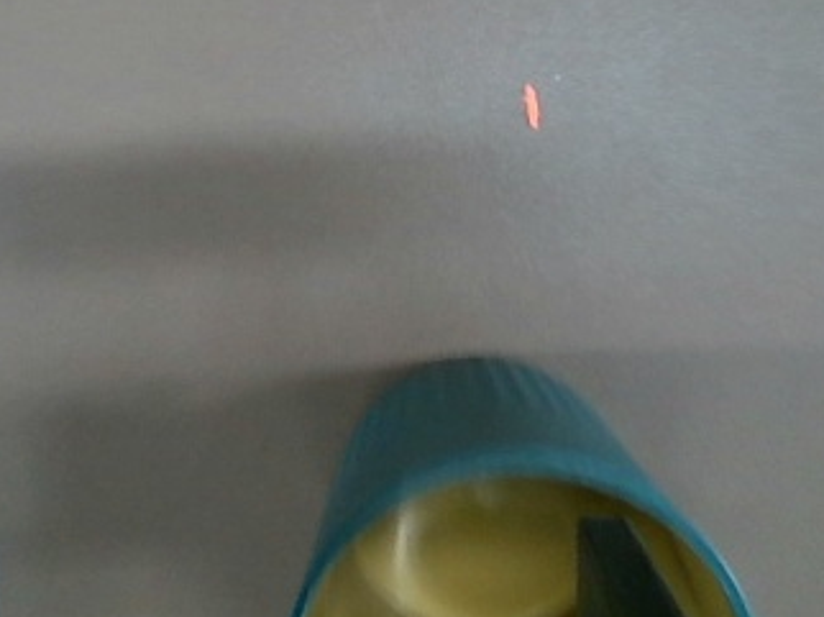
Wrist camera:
Relative to the gripper, is the cup on the left? Reply YES or NO.
NO
I need the approach-axis distance from the fingertips to the cup. Answer in centimetres.
7.7 centimeters
